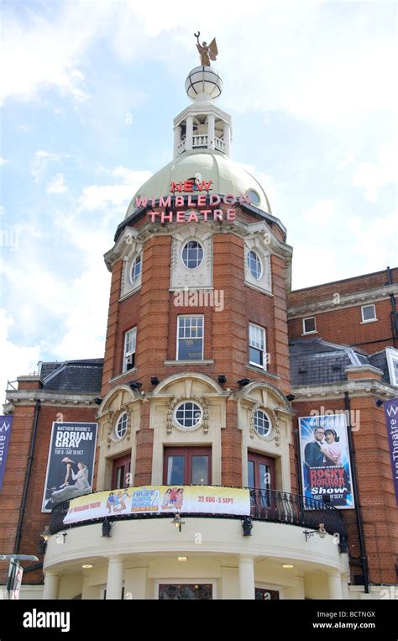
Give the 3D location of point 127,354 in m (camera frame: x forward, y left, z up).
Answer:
(28.41, 3.19, -1.49)

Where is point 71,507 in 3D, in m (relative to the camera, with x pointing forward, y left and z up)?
(22.95, 4.57, -6.73)

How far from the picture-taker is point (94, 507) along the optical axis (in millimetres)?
22141

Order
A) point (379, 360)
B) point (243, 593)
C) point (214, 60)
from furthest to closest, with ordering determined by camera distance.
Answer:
point (214, 60) → point (379, 360) → point (243, 593)

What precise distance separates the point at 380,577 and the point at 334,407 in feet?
23.3

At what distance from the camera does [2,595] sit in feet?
81.2

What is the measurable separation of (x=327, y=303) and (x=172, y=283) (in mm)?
13631

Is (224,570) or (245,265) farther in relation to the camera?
(245,265)

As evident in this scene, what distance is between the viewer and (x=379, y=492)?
25688mm

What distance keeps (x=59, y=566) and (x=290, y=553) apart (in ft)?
27.7

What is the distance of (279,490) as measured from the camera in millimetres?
24984

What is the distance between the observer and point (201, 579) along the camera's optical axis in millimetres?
22047

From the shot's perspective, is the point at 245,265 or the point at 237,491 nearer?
the point at 237,491

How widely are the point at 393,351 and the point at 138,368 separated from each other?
42.9 ft

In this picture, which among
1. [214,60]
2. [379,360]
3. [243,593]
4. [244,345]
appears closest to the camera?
[243,593]

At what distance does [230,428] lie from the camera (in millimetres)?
24297

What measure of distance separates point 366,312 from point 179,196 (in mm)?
14105

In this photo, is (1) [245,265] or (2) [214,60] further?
(2) [214,60]

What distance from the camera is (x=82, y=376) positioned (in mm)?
32188

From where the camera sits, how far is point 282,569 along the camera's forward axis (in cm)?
2353

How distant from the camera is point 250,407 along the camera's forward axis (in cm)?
2531

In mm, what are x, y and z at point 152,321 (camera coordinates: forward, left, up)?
(26969, 1969, -35)

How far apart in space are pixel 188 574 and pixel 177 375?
7.23 meters
